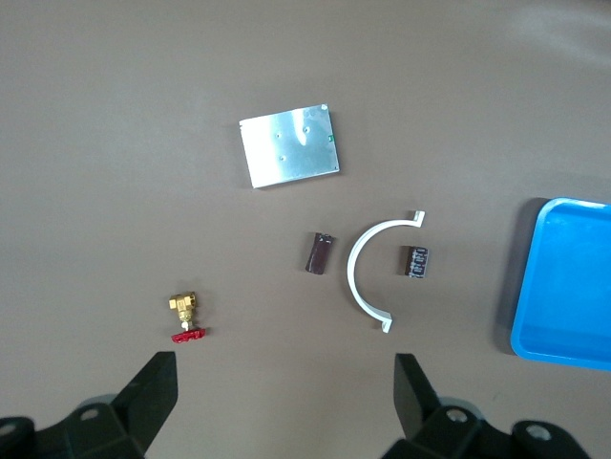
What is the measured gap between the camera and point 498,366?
62.4 cm

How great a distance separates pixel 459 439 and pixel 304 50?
1.878 ft

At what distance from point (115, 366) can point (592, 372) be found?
80.7 centimetres

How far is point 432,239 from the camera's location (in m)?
0.597

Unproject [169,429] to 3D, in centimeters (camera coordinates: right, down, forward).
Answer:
(-23.7, 33.4, 62.6)

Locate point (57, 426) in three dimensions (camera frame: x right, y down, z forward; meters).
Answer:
(-0.073, 0.056, 0.106)

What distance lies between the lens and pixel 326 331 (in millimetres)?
612

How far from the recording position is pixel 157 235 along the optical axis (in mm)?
588

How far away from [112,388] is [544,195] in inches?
30.68

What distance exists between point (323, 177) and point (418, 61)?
22.9 cm

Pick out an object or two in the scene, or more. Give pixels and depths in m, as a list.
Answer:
- black capacitor [413,260]: 0.572 m
- brown capacitor [321,254]: 0.571 m

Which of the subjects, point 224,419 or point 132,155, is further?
point 224,419

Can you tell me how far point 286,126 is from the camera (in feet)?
1.752

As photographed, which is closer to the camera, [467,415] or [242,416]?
[467,415]

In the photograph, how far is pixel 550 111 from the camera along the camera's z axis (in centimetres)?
57.6

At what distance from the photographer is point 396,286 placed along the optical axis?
23.82 inches

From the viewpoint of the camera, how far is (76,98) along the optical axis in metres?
0.560

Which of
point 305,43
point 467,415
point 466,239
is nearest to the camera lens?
point 467,415
